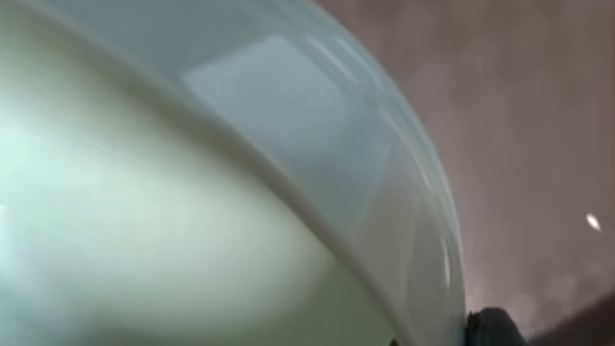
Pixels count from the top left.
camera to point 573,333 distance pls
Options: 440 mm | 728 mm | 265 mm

265 mm

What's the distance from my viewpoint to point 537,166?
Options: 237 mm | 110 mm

237 mm

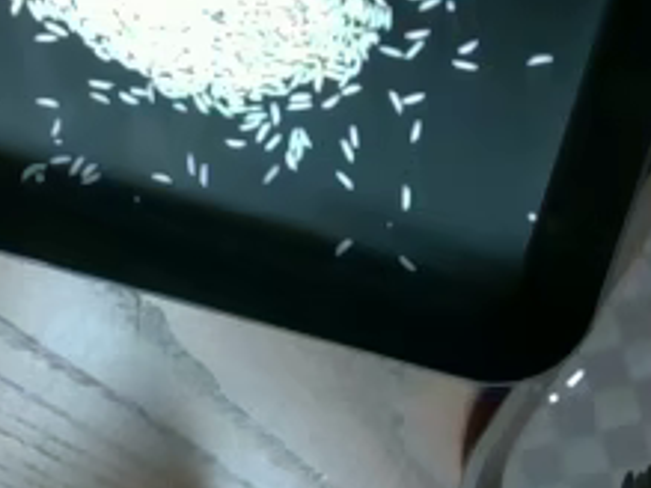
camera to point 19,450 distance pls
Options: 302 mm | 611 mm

302 mm

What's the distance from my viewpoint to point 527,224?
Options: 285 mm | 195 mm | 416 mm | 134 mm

285 mm

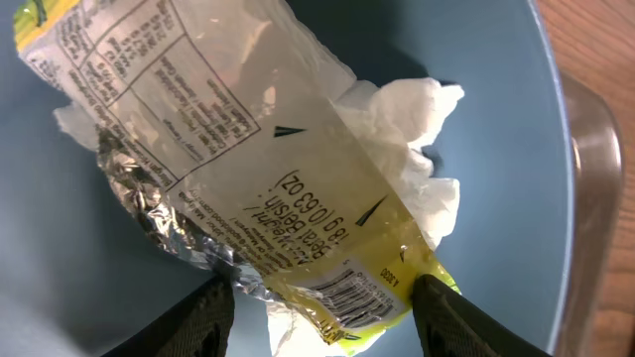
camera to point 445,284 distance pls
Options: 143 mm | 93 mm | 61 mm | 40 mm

93 mm

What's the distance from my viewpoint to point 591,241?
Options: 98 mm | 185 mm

185 mm

